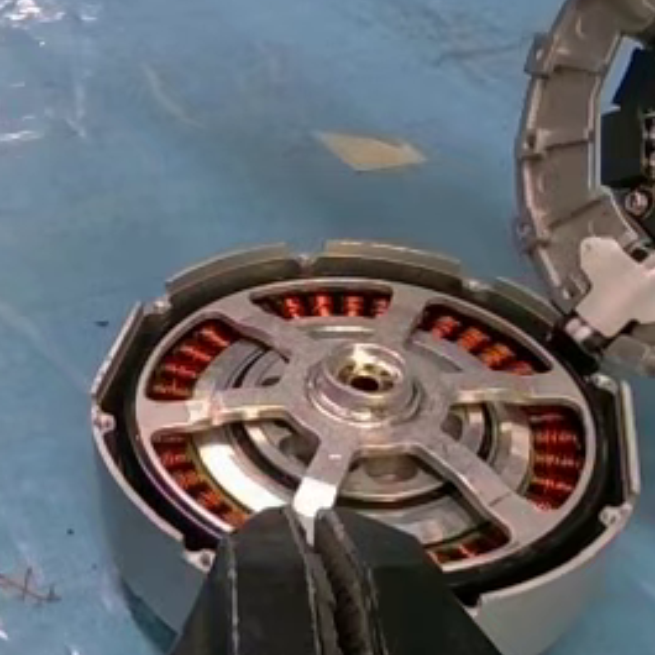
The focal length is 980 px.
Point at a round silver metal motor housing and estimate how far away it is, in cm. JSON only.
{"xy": [367, 379], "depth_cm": 17.4}
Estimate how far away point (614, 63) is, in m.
0.180
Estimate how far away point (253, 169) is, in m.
0.289
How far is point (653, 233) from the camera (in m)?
0.173
